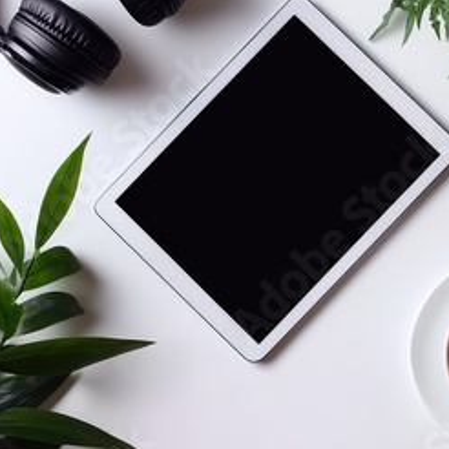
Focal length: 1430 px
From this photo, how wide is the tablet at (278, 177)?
Probably around 180 millimetres.
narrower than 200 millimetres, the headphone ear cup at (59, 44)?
Yes.
